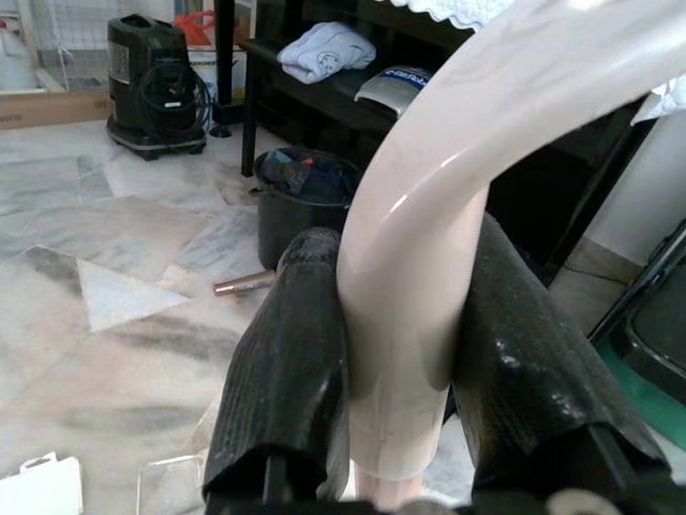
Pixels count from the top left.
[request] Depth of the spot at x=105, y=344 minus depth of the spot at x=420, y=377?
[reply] about 79.1 cm
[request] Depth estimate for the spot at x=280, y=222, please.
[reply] about 100.6 cm
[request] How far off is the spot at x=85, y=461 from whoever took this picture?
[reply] about 69.1 cm
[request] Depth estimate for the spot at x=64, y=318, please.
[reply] about 89.6 cm
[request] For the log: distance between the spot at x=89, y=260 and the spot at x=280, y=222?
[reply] about 47.3 cm
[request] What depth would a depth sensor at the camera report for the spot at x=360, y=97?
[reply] about 100.4 cm
